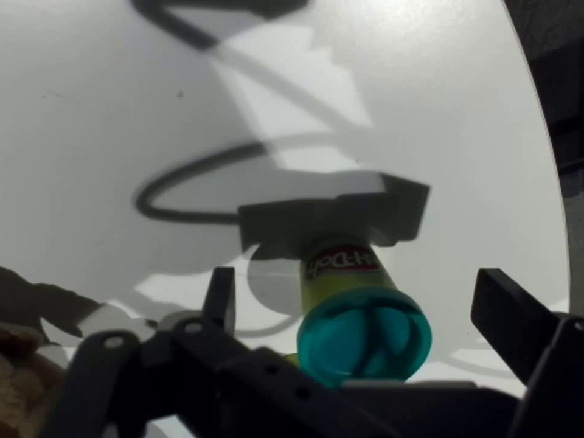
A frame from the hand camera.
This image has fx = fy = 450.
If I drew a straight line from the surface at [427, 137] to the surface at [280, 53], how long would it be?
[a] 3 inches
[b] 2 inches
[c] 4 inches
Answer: [a]
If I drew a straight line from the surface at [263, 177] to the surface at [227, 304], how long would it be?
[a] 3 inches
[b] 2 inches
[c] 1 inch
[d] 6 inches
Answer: [a]
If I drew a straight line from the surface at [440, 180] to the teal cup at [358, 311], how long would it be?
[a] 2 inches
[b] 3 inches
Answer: [b]
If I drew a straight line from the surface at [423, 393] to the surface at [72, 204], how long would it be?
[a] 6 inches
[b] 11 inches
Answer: [a]
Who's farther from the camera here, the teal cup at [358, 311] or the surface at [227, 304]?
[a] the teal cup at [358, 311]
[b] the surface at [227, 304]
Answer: [a]
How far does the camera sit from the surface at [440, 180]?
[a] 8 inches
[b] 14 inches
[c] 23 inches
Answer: [a]
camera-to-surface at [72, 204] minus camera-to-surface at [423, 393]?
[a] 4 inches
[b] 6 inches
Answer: [a]
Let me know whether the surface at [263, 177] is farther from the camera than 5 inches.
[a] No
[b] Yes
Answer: [b]
